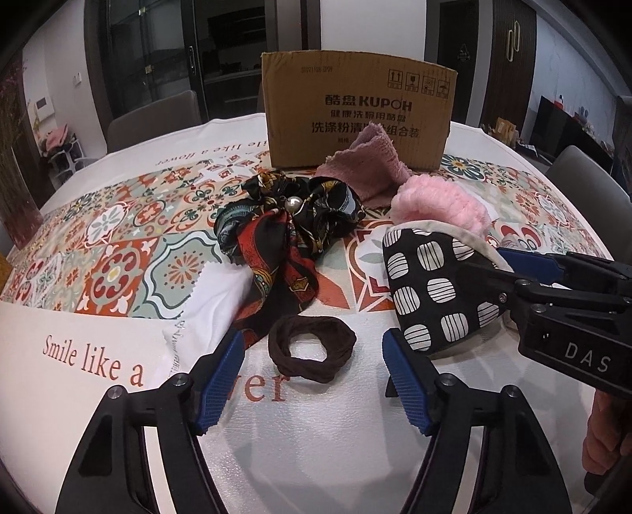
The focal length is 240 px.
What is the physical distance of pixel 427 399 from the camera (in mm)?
64

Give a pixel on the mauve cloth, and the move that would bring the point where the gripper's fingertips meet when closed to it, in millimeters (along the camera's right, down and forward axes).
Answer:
[367, 166], offset (49, -126, 70)

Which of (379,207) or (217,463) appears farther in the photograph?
(379,207)

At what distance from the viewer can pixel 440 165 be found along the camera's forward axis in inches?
11.12

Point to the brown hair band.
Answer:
(312, 348)

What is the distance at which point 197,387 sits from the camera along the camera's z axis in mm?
69

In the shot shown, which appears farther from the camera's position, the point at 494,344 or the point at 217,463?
the point at 494,344

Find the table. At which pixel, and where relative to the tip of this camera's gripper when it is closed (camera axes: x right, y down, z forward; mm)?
(316, 455), offset (2, 63, -31)

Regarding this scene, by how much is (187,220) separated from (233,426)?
20.3 centimetres

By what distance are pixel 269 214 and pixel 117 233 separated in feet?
0.746

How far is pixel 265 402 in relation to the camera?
12.0 cm

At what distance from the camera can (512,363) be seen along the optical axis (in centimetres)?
12.0

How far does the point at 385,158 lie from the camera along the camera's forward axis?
186 mm

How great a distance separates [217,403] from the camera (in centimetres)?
7.4

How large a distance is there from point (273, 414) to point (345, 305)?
84 millimetres

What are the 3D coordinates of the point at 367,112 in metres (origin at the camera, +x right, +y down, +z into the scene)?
(0.061, -0.176, 0.229)

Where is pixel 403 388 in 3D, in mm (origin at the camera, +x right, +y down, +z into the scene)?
(35, 47, 82)

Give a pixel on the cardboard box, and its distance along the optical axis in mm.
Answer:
(356,115), 231 mm

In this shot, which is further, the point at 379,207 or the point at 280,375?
the point at 379,207

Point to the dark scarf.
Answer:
(284, 241)

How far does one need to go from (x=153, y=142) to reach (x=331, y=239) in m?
0.619

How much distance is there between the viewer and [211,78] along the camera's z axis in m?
2.239
